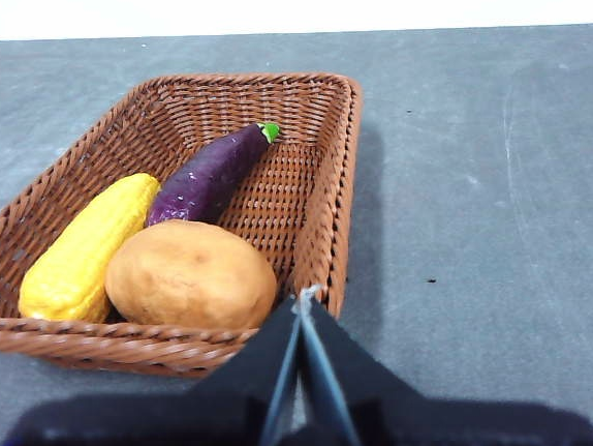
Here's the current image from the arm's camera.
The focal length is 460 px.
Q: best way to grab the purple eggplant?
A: Grip it across the middle of its body, with the jaws closing on its long sides.
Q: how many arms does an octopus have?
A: Eight arms
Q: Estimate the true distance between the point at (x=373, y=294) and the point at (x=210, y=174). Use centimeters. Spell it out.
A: Thirteen centimetres.
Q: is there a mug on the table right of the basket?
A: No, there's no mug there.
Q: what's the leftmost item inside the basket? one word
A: Corn
